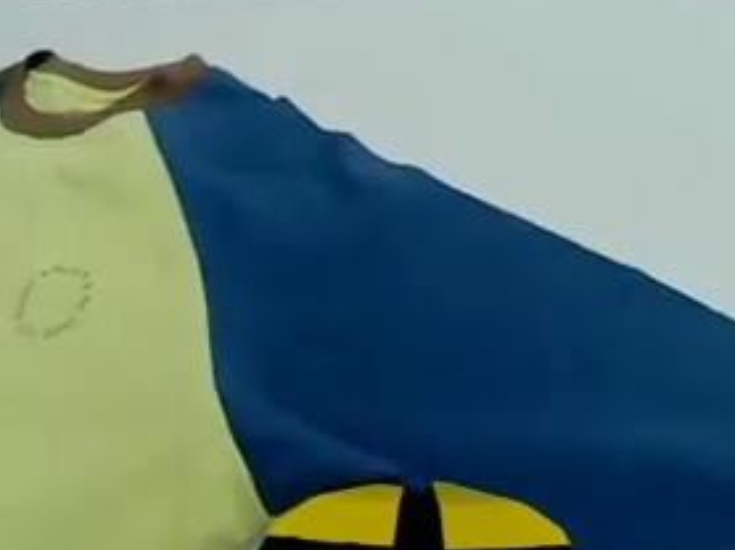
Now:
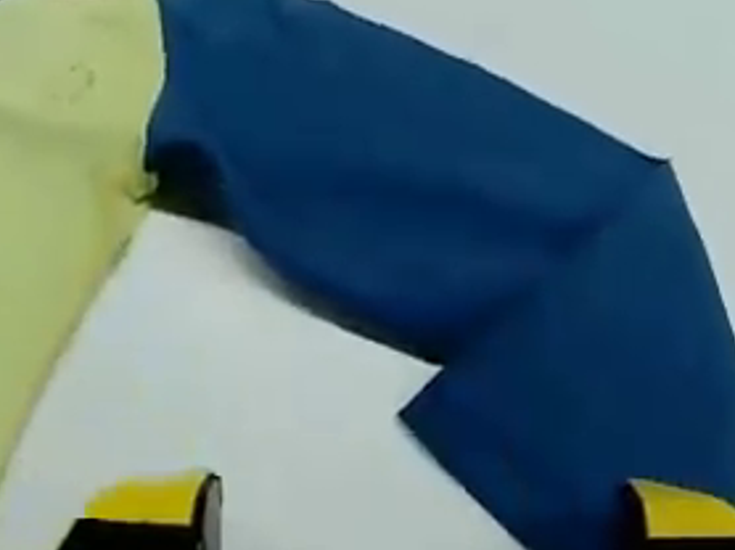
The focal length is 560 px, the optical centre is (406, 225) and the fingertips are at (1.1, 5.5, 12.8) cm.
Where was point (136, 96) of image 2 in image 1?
[170, 337]
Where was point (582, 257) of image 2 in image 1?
out of view
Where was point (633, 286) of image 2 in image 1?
out of view
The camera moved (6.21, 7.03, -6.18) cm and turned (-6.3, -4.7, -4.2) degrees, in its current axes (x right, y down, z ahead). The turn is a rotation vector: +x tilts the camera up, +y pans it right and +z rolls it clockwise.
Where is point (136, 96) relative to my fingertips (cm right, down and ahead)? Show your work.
Same point in image 1: (170, 337)
Lens distortion: too large to triangulate
Estimated depth ≈ 22.6 cm
Right of the camera ≈ -12.2 cm
Down from the camera ≈ -5.8 cm
Offset = (right, down, depth) - fingertips = (-12.2, -5.8, 22.6) - (1.1, 5.5, 12.8) = (-13.3, -11.3, 9.8) cm
Would closing now pinch that exact spot? no
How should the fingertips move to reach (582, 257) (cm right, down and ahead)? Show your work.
Same point in image 1: out of view, so can't triangulate
Estimated depth ≈ 16.8 cm
Right of the camera ≈ 5.5 cm
Down from the camera ≈ 1.0 cm
Offset = (right, down, depth) - fingertips = (5.5, 1.0, 16.8) - (1.1, 5.5, 12.8) = (4.4, -4.5, 4.0) cm
Would closing now pinch that exact spot? no
